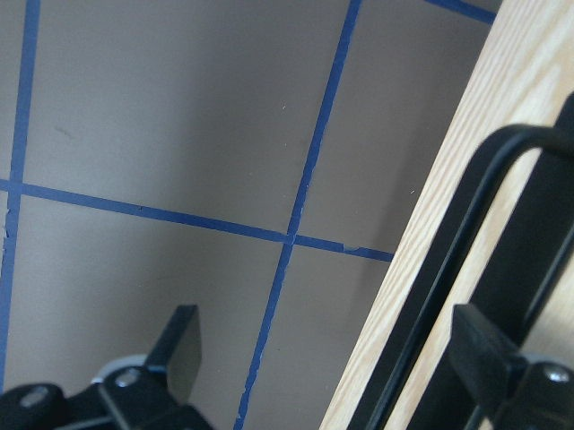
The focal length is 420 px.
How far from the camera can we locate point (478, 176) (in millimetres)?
123

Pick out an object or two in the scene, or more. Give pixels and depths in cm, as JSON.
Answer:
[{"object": "bar", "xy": [448, 269], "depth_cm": 12.8}]

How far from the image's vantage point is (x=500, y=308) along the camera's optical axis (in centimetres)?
14.3

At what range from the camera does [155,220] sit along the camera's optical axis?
0.374 meters

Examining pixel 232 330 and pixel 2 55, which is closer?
pixel 2 55

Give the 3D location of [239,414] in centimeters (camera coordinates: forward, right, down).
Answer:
(44.9, -5.9, 21.5)

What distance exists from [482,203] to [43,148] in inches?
13.58

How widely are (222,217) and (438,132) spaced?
0.214 metres

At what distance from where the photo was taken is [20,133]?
1.105 feet

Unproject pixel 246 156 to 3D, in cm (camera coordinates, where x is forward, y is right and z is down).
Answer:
(36.9, -4.3, -5.0)

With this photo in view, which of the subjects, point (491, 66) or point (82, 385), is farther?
point (82, 385)

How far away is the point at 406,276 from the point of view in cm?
23.4

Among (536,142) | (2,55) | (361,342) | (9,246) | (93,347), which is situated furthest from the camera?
(93,347)

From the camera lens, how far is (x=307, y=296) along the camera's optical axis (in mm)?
419

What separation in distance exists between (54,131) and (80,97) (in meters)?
0.036

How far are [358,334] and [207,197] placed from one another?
8.41 inches

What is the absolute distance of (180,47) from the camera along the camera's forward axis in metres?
0.336

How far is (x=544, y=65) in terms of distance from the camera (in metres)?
0.180
